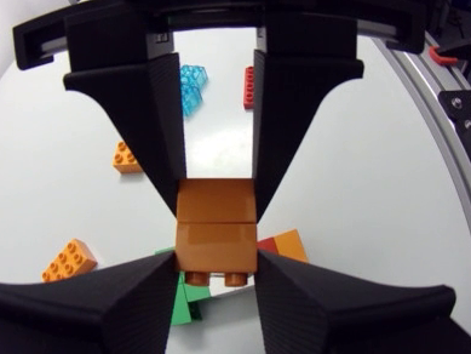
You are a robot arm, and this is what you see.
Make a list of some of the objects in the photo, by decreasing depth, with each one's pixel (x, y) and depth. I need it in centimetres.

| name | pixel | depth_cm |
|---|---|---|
| blue translucent toy | [195, 75] | 32.0 |
| blue translucent toy | [191, 98] | 30.9 |
| green toy brick | [193, 293] | 19.6 |
| green toy brick | [181, 313] | 19.1 |

